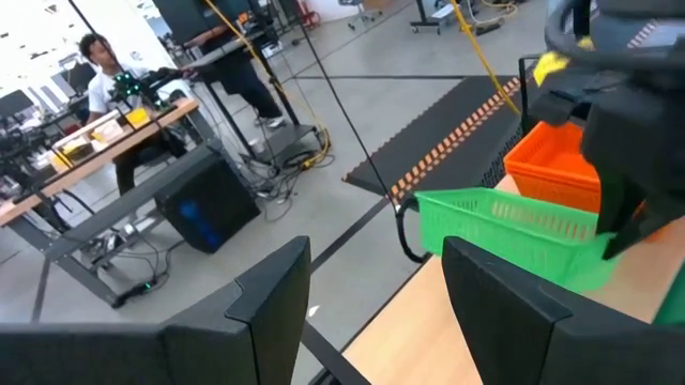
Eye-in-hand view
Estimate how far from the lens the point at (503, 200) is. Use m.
0.36 m
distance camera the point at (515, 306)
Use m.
0.07 m
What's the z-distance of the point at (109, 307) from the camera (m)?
2.44 m
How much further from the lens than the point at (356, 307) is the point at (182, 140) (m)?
0.91 m
